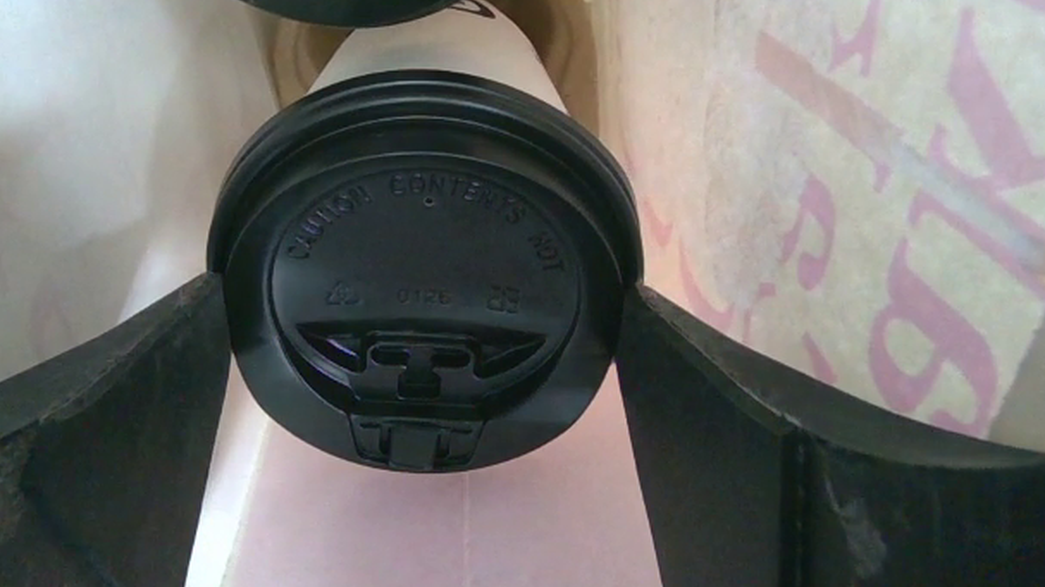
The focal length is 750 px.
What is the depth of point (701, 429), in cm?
10.0
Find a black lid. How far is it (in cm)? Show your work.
Pixel: (424, 241)
Edges: (221, 204), (616, 336)
Span in the image = √((616 - 221)² + (336 - 204)²) = 416 px
Real span ≈ 7.6 cm
Depth = focal length · real span / span in the image = 750 · 7.6 / 416 = 13.7 cm
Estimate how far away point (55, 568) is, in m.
0.078
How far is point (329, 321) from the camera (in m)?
0.139
